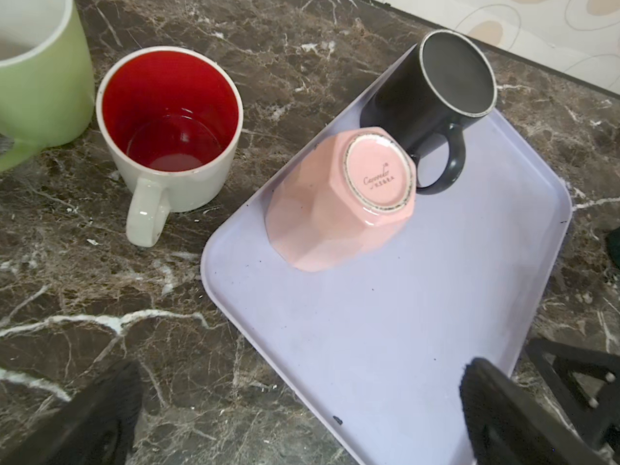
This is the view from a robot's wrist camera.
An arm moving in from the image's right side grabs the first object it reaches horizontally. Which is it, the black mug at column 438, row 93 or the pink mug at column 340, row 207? the black mug
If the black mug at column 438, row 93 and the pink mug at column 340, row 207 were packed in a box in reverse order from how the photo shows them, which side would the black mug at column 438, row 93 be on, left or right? left
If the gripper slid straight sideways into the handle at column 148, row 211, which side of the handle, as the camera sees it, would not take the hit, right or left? left
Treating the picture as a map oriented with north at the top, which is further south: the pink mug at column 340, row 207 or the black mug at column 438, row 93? the pink mug
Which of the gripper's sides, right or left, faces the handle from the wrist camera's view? left
